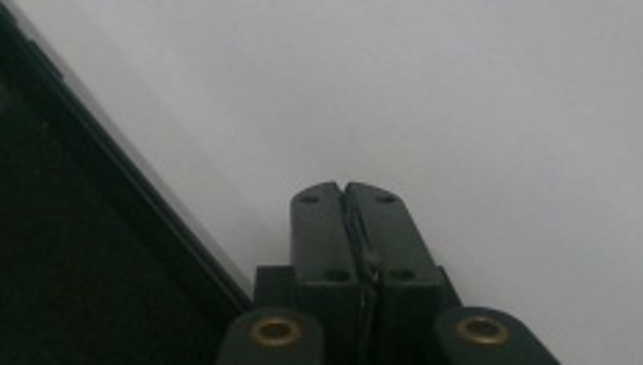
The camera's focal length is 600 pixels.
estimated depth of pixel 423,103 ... 0.132 m.
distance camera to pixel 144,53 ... 0.129 m.
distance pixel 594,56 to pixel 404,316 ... 0.103 m.
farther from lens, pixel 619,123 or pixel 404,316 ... Pixel 619,123.
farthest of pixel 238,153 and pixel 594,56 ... Pixel 594,56.
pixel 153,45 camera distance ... 0.130 m.
